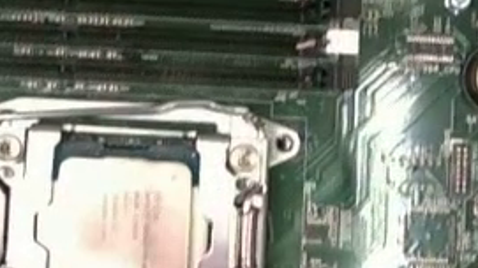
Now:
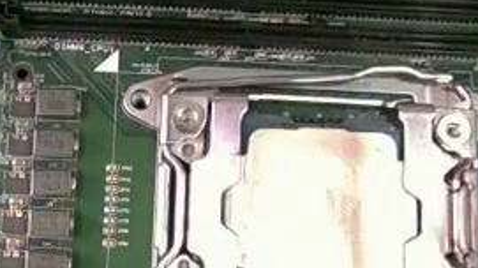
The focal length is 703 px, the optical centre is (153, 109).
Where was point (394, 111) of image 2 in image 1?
[193, 141]
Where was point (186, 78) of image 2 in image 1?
[9, 109]
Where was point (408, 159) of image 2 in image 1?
[202, 184]
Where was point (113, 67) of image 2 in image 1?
out of view
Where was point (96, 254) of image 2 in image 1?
out of view
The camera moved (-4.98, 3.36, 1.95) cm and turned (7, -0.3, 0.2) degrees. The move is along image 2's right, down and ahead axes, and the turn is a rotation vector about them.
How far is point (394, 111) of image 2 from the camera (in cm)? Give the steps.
In image 1: (193, 141)
Lens distortion: small
Corrected for the turn = (193, 141) rotated by (-7, 0.3, -0.2) degrees = (198, 228)
Parallax in x = 198 − 394 = -196 px
Pixels from centre = 198 − 153 = 45 px
Depth = (focal length × move right − pixels from centre × move ahead) ÷ parallax = (703 × (-4.98) − 45 × 1.95) ÷ (-196) = (-3500.94 − 87.75) ÷ (-196) = -3588.69 ÷ (-196) = 18.3 cm
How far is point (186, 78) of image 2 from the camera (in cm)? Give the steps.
In image 1: (9, 109)
Lens distortion: small
Corrected for the turn = (9, 109) rotated by (-7, 0.3, -0.2) degrees = (12, 196)
Parallax in x = 12 − 186 = -174 px
Pixels from centre = 12 − 153 = -141 px
Depth = (focal length × move right − pixels from centre × move ahead) ÷ parallax = (703 × (-4.98) − (-141) × 1.95) ÷ (-174) = (-3500.94 − (-274.95)) ÷ (-174) = -3225.99 ÷ (-174) = 18.5 cm
